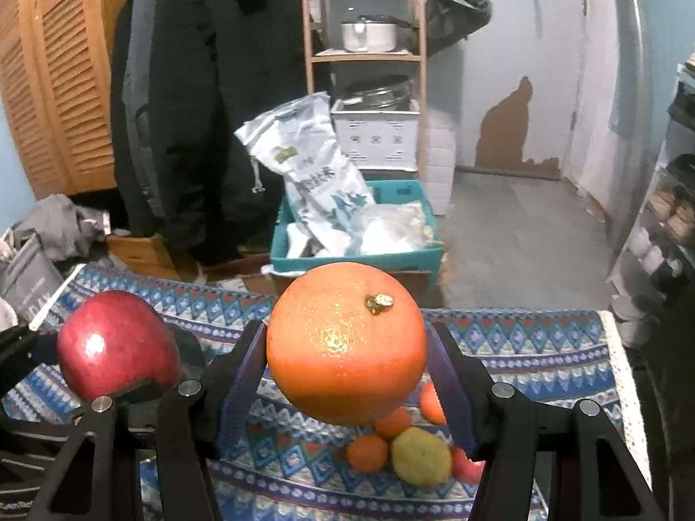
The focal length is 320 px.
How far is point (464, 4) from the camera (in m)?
0.549
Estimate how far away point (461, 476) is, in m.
0.259
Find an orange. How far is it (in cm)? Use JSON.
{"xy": [347, 342], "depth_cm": 9.4}
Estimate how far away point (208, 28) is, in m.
0.517
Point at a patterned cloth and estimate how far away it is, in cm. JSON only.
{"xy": [308, 505], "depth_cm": 26.4}
